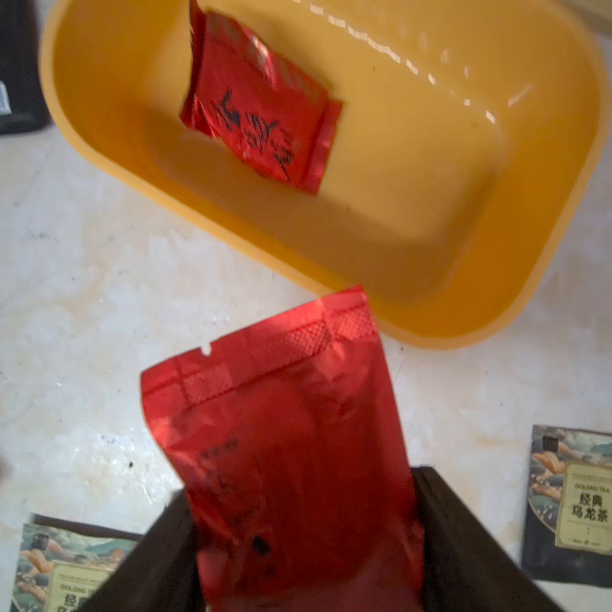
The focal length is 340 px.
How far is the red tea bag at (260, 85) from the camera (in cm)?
17.2
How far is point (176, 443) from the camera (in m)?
0.067
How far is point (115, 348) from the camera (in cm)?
21.6
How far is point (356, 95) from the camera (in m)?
0.220
